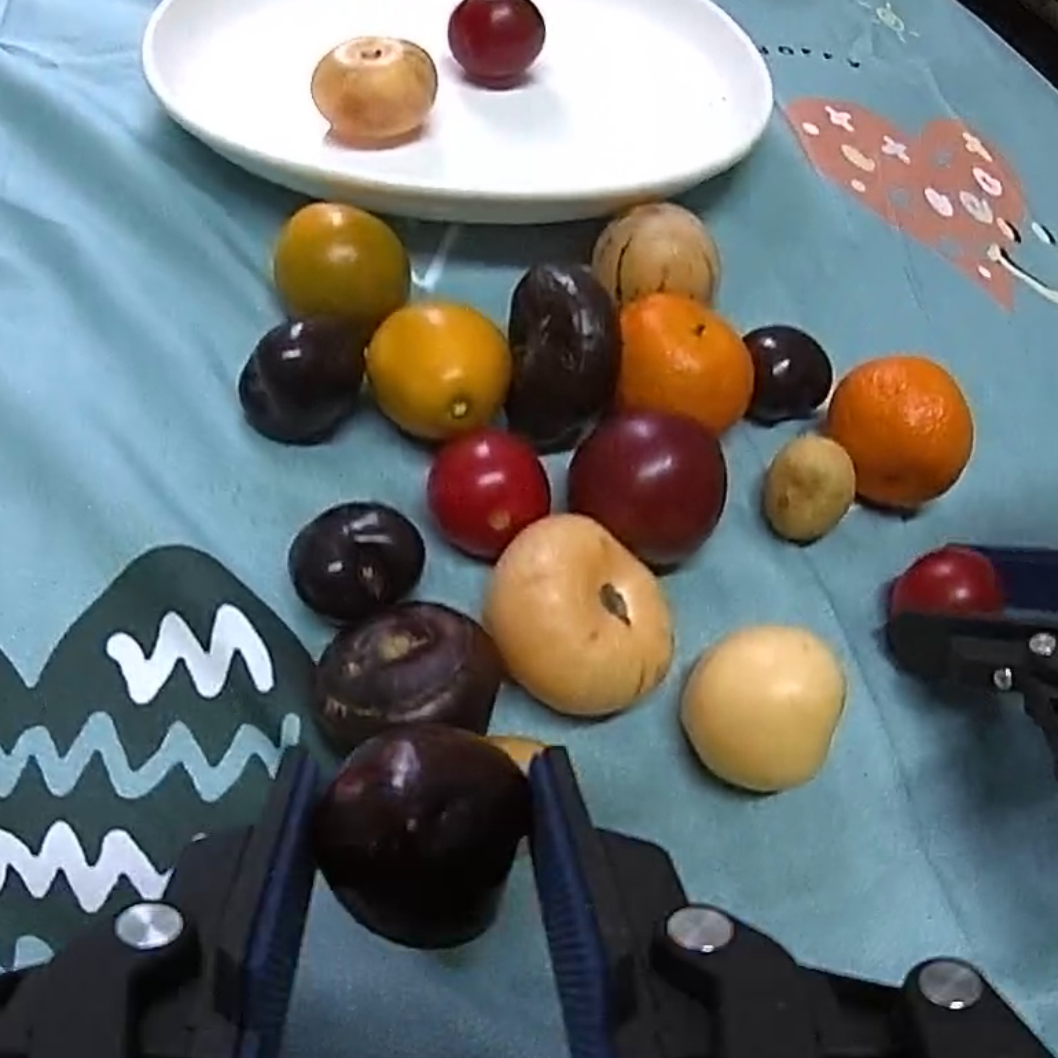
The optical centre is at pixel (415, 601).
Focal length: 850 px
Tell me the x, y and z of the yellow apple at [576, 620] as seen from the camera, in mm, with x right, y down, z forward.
33, 14, 175

